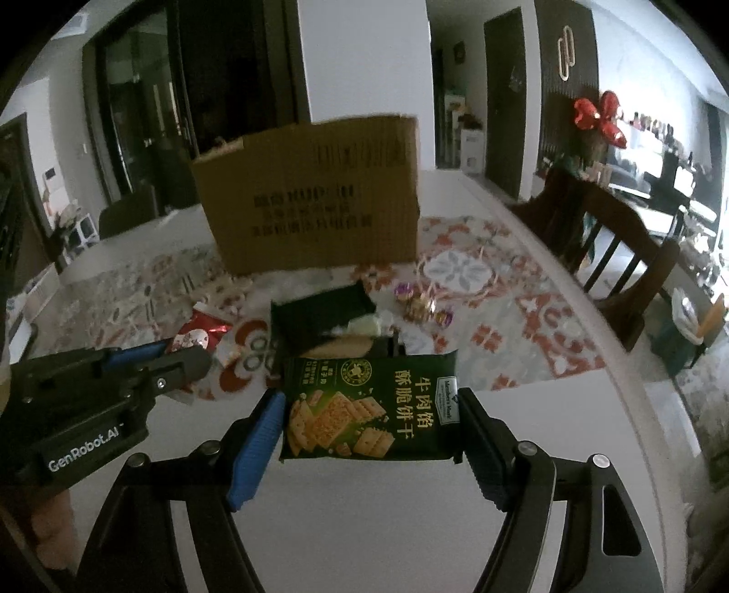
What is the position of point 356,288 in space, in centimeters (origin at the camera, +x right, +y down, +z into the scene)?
(-1.2, -2.4, 26.3)

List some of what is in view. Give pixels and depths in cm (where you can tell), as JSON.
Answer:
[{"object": "red snack packet", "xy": [201, 335], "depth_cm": 13.4}, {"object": "dark green packet", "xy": [319, 315], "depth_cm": 23.2}, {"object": "green cracker packet", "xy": [372, 406], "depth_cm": 10.5}, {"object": "wrapped candies", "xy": [424, 308], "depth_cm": 22.6}, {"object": "cardboard box", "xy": [315, 196], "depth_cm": 24.8}, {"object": "wooden chair", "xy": [628, 234]}]

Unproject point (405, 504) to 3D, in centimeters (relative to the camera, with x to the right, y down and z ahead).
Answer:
(2.1, 10.7, 13.1)

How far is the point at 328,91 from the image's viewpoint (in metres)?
1.00

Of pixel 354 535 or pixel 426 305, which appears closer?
pixel 354 535

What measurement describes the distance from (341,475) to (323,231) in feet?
0.73

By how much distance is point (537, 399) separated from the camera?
169 mm

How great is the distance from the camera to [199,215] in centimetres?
55.1

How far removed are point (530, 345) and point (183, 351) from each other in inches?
9.48

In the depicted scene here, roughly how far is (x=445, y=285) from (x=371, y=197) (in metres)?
0.11

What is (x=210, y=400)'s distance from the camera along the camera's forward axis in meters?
0.19

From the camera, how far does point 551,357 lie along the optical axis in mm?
193

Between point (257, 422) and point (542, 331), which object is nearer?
point (257, 422)

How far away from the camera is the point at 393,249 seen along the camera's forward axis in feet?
0.95

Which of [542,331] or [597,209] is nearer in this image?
[542,331]

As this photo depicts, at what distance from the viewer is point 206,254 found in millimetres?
381

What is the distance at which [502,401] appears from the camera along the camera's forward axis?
172 millimetres
